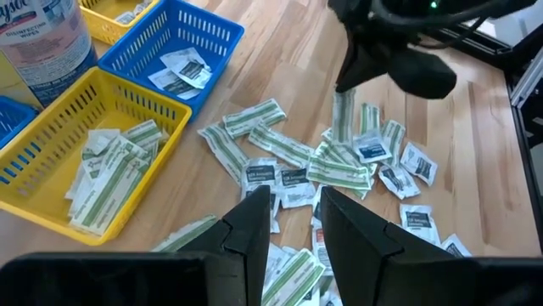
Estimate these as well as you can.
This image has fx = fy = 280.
**Is the white packet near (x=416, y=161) over 3 cm wide? (Y/N)**
Y.

**On the image's horizontal axis, does the blue bin near (x=178, y=26) fall left or right of the green-and-white strip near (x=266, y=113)?**
Left.

**To get to the blue bin near (x=178, y=26) in this view, which way must the white packet slide, left or right?**
Left.

**To put the green-and-white strip at the white packet, which way in the frame must it move? Answer with up or down.**
Down.

**To be placed on the white packet, does the blue bin near (x=178, y=26) have to go down or up in the frame?**
Down.

